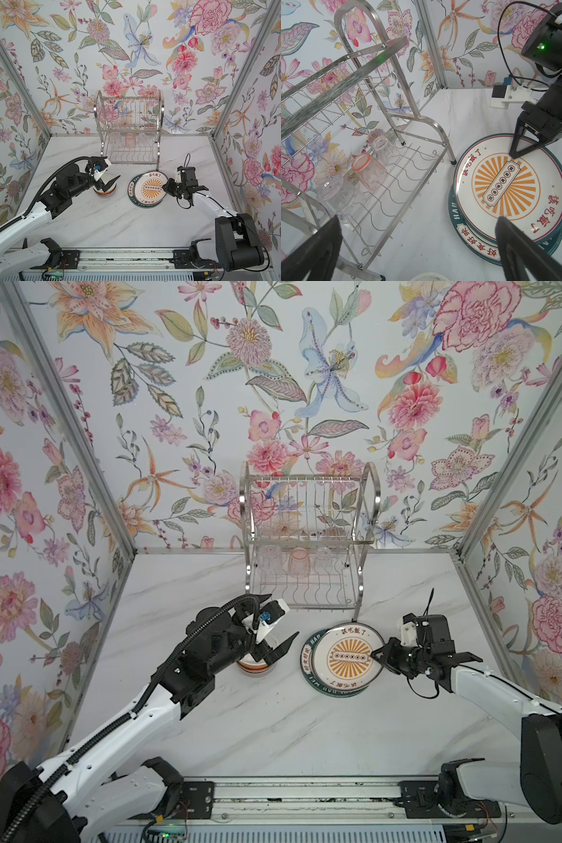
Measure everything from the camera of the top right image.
Is the sunburst plate seen at <510, 185> further back in the scene than the spot at <327, 20>?
no
Which one is more in the foreground, the spot at <418, 150> or the spot at <312, 232>? Tell me briefly.
the spot at <312, 232>
Which one's nearer, the spot at <289, 168> or the spot at <501, 22>? Answer in a sentence.
That's the spot at <289, 168>.
What distance is the spot at <482, 134> from the camera at, in mm? Tell me briefly.
Around 507 mm.
Could you estimate how far the spot at <555, 61> is from the camera, in mm? Tell me briefly.
Estimated at 239 mm.
